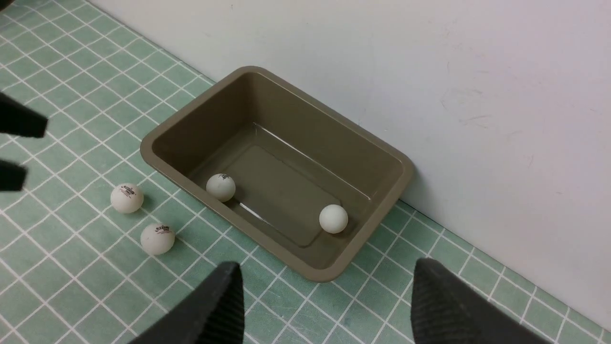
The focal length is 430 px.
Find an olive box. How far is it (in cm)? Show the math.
Position in the image: (205, 126)
Endpoints: (194, 99), (374, 230)
Size in the image = √((374 − 194)² + (230 − 99)²) = 223 px
Physical size ≈ 30.5 cm
Distance from the camera = focal length × physical size / size in the image = 430 × 30.5 / 223 = 58.8 cm
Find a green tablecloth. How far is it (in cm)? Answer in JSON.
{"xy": [72, 95], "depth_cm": 69.3}
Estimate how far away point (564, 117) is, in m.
0.429
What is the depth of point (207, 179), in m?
0.635
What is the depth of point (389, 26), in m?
0.480
